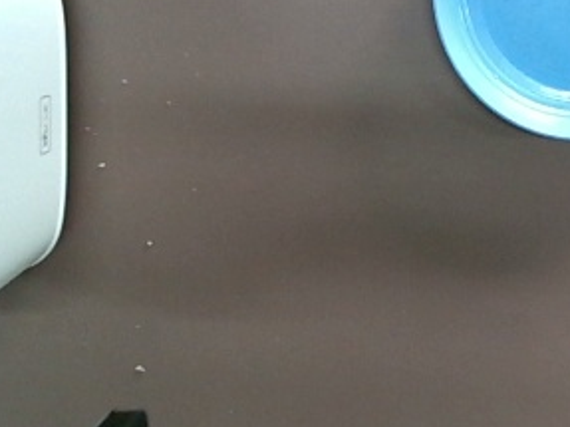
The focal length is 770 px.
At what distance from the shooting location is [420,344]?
0.571 m

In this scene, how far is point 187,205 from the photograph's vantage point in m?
0.565

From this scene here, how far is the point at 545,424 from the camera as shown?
0.577 meters

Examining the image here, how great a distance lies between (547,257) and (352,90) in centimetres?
18.2

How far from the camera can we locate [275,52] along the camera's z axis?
518mm

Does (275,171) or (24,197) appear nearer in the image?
(24,197)

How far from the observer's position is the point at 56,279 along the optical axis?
23.66 inches

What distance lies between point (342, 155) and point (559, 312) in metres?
0.195

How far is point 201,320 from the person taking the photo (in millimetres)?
593

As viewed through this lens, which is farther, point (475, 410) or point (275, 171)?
point (475, 410)

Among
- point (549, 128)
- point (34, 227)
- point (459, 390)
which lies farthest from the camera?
point (459, 390)

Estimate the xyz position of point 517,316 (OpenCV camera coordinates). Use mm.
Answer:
(169, 76, 551)

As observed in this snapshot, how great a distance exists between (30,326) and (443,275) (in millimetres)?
306

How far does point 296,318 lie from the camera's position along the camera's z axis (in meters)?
0.580

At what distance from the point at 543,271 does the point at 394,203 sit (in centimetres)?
11.8

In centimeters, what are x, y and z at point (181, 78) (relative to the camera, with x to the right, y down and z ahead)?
(-6.8, -9.2, 53.5)

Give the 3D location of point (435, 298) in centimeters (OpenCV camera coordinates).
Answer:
(11.0, 6.2, 55.7)

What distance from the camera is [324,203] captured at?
54.7 centimetres

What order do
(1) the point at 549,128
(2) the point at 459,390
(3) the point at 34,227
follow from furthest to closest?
(2) the point at 459,390 → (3) the point at 34,227 → (1) the point at 549,128

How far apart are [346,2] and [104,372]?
1.085 ft

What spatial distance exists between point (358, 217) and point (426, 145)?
0.231ft

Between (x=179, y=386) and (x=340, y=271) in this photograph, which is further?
(x=179, y=386)

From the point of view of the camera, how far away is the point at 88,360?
62.0cm
